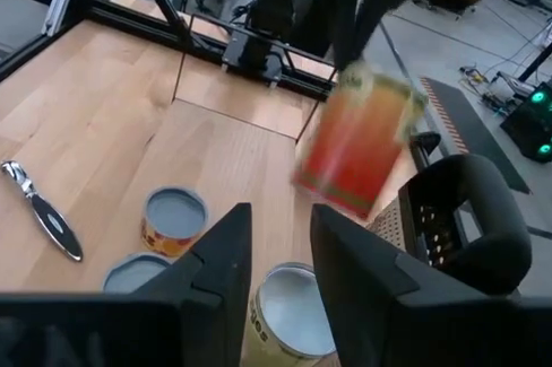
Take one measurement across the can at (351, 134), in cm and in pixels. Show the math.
Physical size: about 5.8 cm
Edge pixels: (321, 118), (396, 158)
Size in the image = sqrt((396 - 321)^2 + (158 - 118)^2) = 85 px
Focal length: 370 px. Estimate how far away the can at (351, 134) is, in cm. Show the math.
Depth = focal length * physical size / size in the image = 370 * 5.8 / 85 = 25.2 cm
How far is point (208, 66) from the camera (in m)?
0.752
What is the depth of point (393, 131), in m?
0.246
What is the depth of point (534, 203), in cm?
252.8
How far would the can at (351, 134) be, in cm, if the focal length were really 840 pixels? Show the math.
Depth = focal length * physical size / size in the image = 840 * 5.8 / 85 = 57.3 cm
